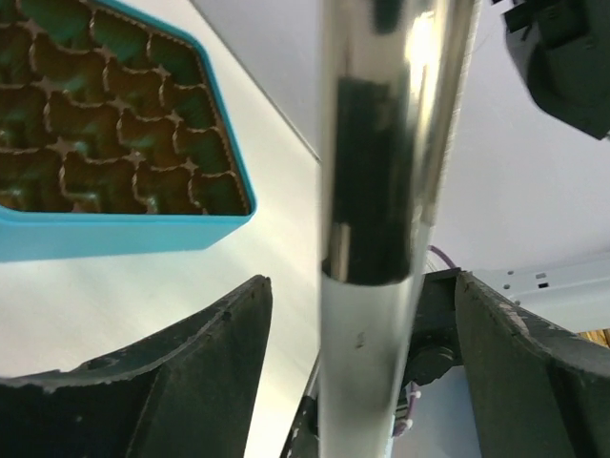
<question>How far is the teal box at pixel <101, 171> laterally from where the fingertips are?
[a] right by 16.6 centimetres
[b] left by 16.6 centimetres</question>
<answer>b</answer>
